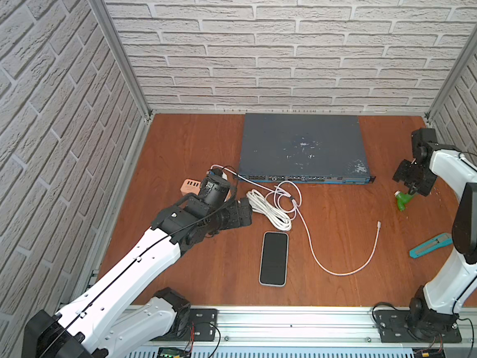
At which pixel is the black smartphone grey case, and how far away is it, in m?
(273, 270), 0.836 m
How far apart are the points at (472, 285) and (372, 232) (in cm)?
35.9
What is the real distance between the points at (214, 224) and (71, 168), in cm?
46.8
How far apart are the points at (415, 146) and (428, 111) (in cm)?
53.6
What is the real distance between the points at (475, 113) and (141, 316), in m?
1.113
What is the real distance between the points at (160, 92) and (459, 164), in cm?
103.9
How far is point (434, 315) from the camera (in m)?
0.646
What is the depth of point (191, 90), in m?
1.185
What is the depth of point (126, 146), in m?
1.133
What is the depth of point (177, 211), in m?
0.562
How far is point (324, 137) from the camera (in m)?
1.111
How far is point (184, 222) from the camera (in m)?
0.542
